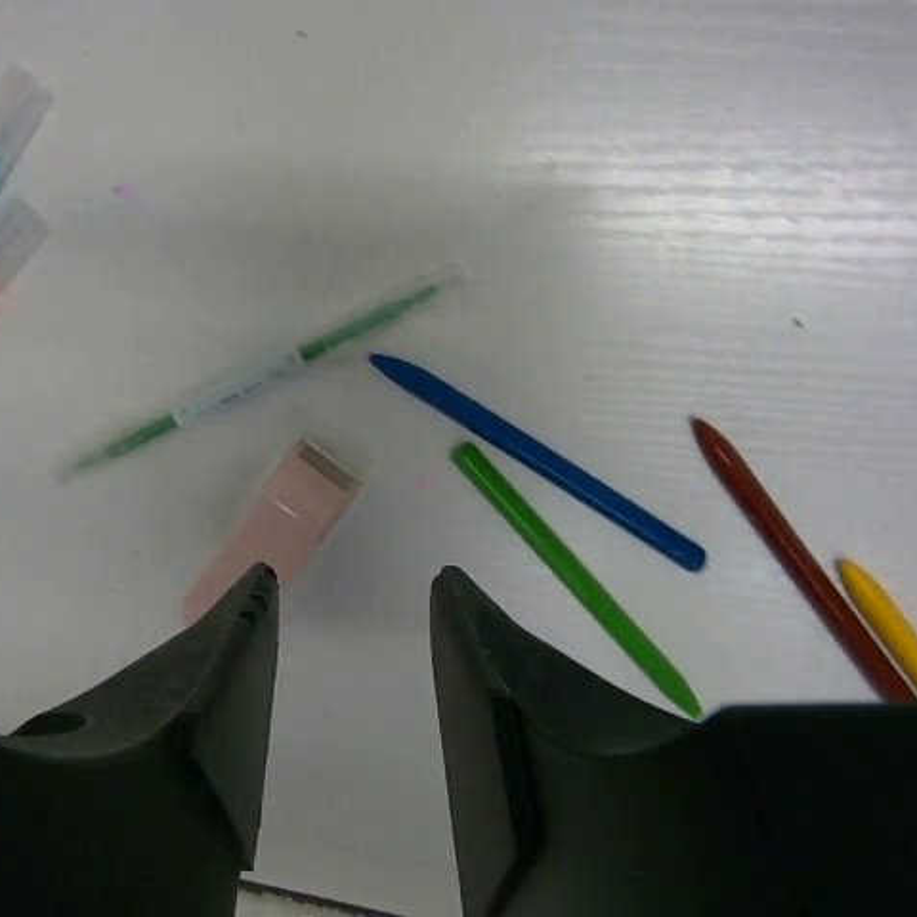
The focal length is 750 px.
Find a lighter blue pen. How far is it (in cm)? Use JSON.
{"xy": [20, 104], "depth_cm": 22.9}
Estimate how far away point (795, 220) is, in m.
0.194
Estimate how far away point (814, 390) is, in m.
0.205
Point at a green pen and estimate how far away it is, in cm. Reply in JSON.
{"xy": [235, 390], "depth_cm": 24.1}
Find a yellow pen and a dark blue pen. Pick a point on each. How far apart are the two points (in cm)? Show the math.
Yellow pen: pixel (870, 597), depth ≈ 21.6 cm
Dark blue pen: pixel (405, 373), depth ≈ 22.6 cm
Offset across the image ≈ 15.0 cm
Depth offset = 22.6 − 21.6 = 1.0 cm
Total distance = √(offset across the image² + depth offset²) = √(15.0² + 1.0²) = 15.0 cm
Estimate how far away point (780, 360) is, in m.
0.205
